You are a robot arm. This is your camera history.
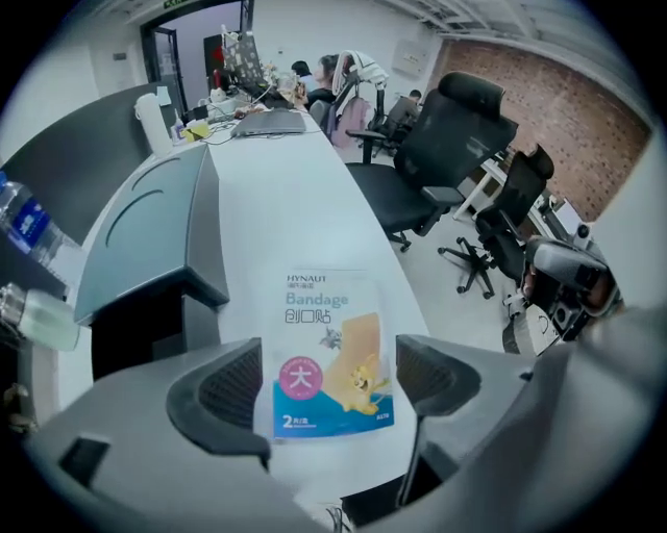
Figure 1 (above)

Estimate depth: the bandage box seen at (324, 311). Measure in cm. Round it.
14 centimetres
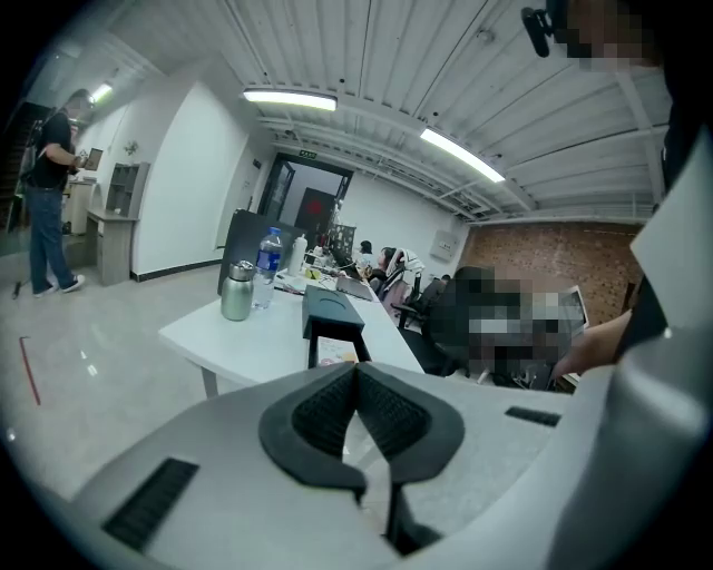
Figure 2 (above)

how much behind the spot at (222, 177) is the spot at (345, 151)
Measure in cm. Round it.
107 centimetres
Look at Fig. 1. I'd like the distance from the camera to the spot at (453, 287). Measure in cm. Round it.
112 centimetres
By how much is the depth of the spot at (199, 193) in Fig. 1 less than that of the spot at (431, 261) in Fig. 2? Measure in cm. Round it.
381 centimetres
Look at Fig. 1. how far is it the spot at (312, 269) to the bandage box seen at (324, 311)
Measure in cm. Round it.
5 centimetres
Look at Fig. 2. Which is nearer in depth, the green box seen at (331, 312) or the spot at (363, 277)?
The green box seen at (331, 312)
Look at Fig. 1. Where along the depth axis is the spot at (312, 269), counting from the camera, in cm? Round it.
16 centimetres
